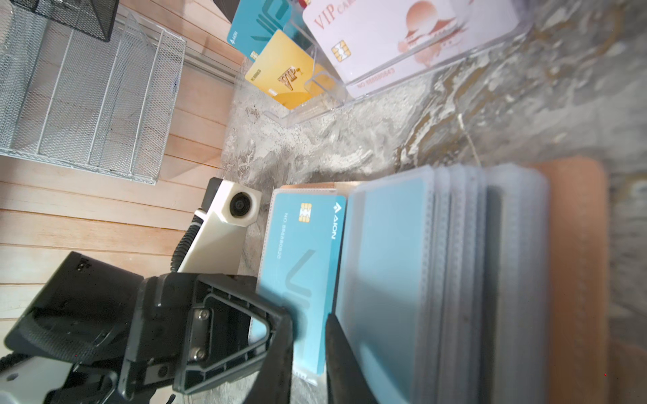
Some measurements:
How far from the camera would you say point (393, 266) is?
Looks like 8.8 centimeters.
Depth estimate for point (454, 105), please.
About 9.6 centimeters.
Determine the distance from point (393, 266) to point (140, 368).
16.1 centimeters or so.
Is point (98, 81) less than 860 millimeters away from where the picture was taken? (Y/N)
Y
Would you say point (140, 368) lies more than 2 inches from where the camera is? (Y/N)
Y
